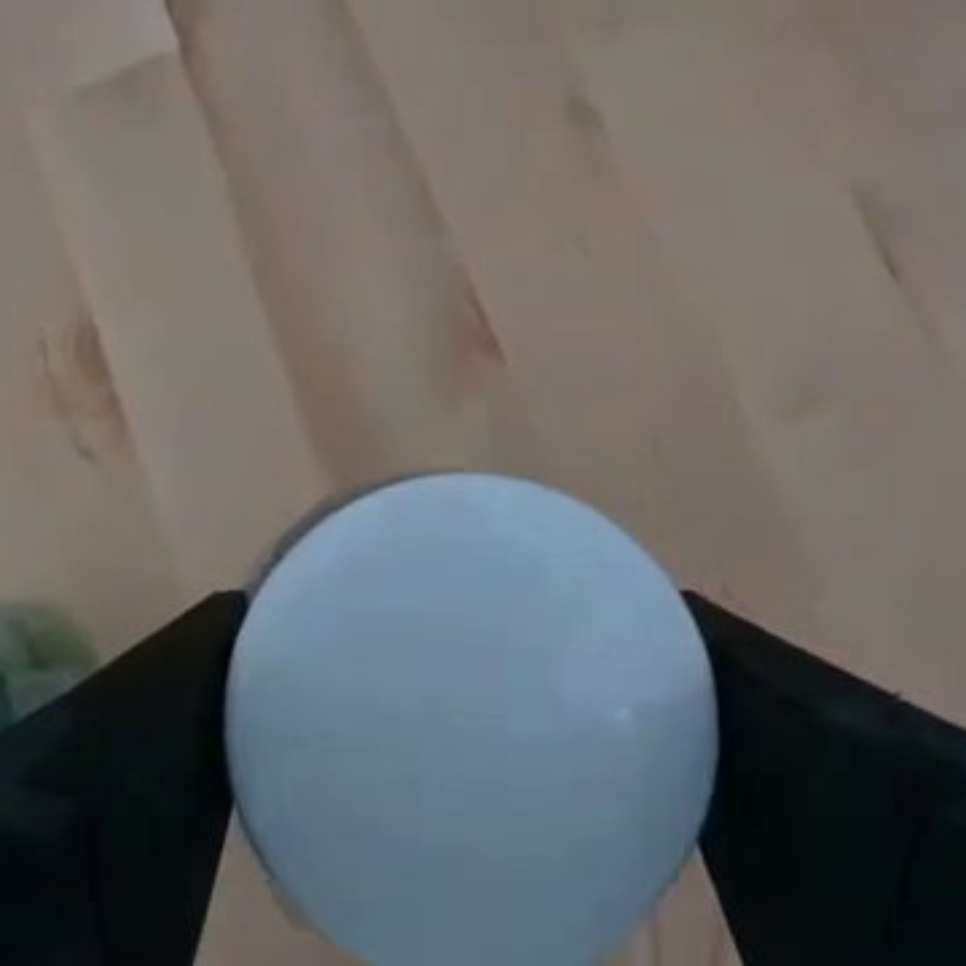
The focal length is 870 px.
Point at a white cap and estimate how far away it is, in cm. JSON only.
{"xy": [470, 725], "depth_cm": 7.1}
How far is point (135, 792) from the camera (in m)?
0.07
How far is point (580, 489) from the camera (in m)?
0.21
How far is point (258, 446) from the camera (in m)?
0.22
